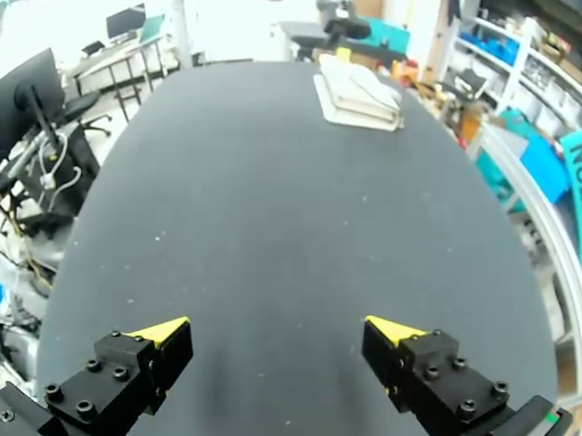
Report the depth value at pixel [196, 325].
a) 3.8 cm
b) 39.1 cm
c) 8.3 cm
d) 18.0 cm
=> d)
Estimate depth: pixel [323, 233].
a) 25.1 cm
b) 6.0 cm
c) 12.2 cm
d) 2.9 cm
=> a)
Measure the straight-line distance from pixel [190, 215] to pixel [213, 207].
a) 2.9 cm
b) 4.9 cm
=> a)
Is it the case that pixel [350, 90] lies farther from the camera than pixel [218, 371]?
a) Yes
b) No
=> a)
how far between pixel [218, 371] and pixel [350, 90]
a) 43.3 cm
b) 120.4 cm
c) 72.2 cm
=> a)
Could you estimate how far pixel [190, 215] is from the camera?
a) 44.4 cm
b) 14.3 cm
c) 25.2 cm
d) 8.1 cm
=> c)
